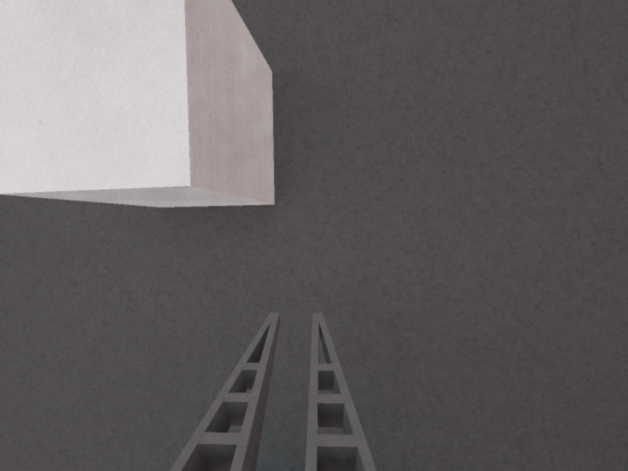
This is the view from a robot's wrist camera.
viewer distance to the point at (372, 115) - 10.8 centimeters
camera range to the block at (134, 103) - 6.1 centimeters
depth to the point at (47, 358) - 14.6 centimeters
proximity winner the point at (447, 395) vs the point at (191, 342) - The point at (447, 395)
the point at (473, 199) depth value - 10.3 centimeters
